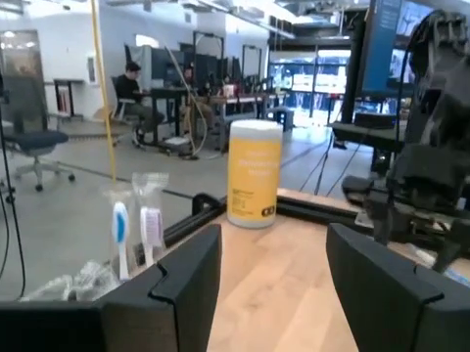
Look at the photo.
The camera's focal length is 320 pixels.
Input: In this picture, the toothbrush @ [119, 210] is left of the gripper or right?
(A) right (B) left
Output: B
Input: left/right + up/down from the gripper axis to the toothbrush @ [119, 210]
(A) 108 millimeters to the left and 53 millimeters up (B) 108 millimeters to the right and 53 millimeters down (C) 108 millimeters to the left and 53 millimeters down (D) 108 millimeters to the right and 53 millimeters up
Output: C
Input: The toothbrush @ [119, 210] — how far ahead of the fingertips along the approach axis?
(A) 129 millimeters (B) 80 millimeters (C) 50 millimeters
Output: A
